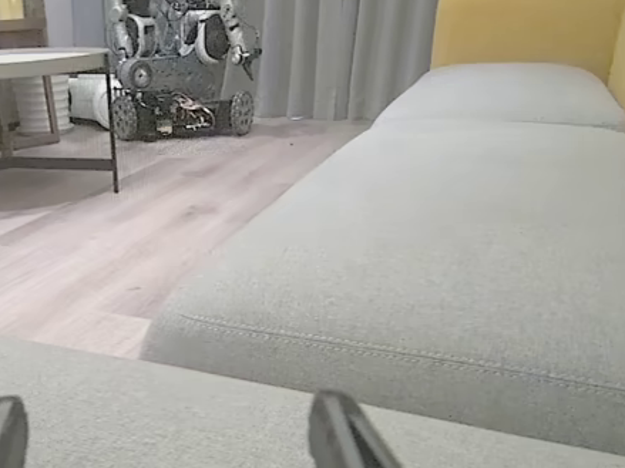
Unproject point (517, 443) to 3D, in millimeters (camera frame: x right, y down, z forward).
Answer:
(124, 129, 448)

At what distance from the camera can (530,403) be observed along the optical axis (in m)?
0.599

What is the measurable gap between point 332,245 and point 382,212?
130 millimetres

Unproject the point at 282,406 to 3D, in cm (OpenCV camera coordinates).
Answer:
(-1.9, 11.4, 46.4)

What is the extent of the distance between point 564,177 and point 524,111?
0.686 meters

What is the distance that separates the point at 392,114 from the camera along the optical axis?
186.8cm

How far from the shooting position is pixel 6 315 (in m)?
1.430

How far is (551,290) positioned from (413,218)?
0.700 ft

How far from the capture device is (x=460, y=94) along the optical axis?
2028mm

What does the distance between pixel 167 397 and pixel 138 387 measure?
29 millimetres

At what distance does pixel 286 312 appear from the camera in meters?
0.674

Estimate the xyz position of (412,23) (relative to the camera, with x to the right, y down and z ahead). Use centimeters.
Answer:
(44.1, -98.0, 373.7)

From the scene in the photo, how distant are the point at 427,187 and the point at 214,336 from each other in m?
0.455

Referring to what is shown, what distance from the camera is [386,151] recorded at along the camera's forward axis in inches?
49.62

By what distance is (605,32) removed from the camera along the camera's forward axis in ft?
8.865

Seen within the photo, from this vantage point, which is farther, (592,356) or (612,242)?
(612,242)

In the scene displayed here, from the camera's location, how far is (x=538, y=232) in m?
0.849

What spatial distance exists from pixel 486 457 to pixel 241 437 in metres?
0.139

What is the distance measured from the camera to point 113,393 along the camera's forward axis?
0.457m
